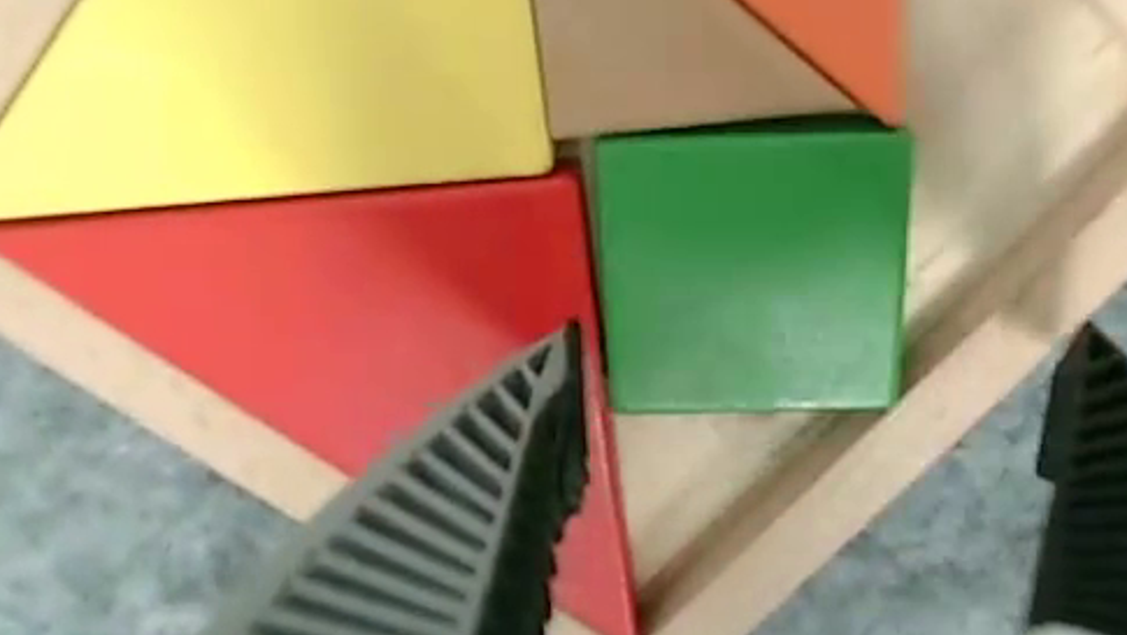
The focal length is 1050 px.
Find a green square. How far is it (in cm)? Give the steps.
Pixel: (751, 268)
Endpoints: (598, 274), (904, 261)
Apparent span = √((904 - 598)² + (274 - 261)²) = 306 px
Real span ≈ 3.6 cm
Depth = focal length · real span / apparent span = 1050 · 3.6 / 306 = 12.4 cm
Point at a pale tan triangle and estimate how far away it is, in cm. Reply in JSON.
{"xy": [644, 24], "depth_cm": 11.5}
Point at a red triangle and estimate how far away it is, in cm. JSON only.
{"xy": [305, 303], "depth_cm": 12.6}
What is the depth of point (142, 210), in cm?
12.1
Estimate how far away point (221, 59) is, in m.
0.115
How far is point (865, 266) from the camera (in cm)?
12.4
